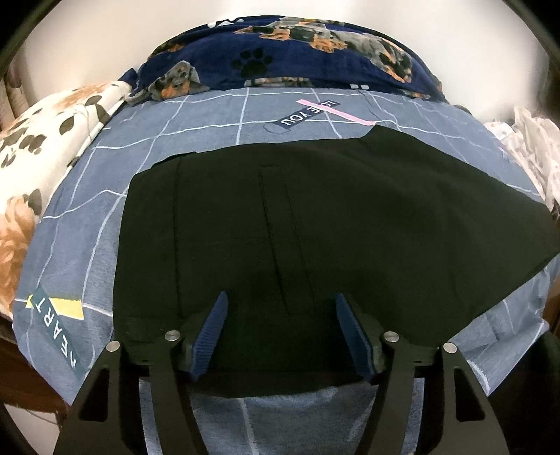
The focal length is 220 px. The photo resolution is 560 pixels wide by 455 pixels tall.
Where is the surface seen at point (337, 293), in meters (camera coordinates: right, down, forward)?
(0.034, 0.033, 0.122)

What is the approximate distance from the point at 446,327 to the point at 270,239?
14.1cm

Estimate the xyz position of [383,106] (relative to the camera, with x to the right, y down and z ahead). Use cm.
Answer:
(20.0, -25.4, 32.5)

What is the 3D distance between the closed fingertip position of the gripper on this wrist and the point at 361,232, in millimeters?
70

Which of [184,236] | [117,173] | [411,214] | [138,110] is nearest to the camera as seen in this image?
[184,236]

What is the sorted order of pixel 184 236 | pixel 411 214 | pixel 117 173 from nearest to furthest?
pixel 184 236
pixel 411 214
pixel 117 173

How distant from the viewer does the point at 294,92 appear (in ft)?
1.10

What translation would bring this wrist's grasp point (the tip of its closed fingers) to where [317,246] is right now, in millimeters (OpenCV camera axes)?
(23, -29, 5)

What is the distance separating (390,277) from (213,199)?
13.2cm

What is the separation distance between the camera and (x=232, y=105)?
300 millimetres

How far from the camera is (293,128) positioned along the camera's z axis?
0.26 meters

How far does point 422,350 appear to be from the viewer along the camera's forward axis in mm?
62

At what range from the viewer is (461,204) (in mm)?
174

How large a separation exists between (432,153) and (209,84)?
412mm

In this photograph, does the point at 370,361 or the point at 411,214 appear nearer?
the point at 370,361

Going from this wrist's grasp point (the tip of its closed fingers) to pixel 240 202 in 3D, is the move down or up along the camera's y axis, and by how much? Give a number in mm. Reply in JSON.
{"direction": "up", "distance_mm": 59}

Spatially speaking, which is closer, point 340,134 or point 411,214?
point 411,214

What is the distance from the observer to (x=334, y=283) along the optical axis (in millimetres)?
124

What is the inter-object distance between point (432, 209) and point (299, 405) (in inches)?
7.51

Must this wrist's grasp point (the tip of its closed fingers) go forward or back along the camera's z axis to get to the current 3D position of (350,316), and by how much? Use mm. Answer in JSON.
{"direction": "back", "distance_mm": 41}

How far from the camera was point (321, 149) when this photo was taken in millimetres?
187

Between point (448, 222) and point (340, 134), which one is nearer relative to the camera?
point (448, 222)

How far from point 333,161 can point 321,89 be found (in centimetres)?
29.6

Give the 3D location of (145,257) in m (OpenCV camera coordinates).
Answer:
(-0.089, 0.013, 0.120)

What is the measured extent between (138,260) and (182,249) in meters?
0.03

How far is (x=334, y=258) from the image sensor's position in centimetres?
13.3

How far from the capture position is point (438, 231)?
0.15m
